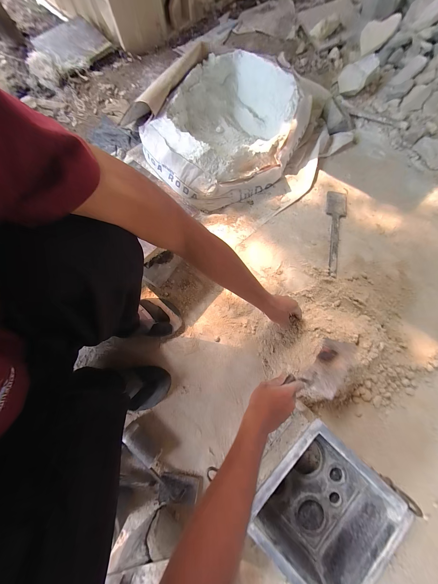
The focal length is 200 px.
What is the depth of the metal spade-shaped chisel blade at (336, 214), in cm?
64.7
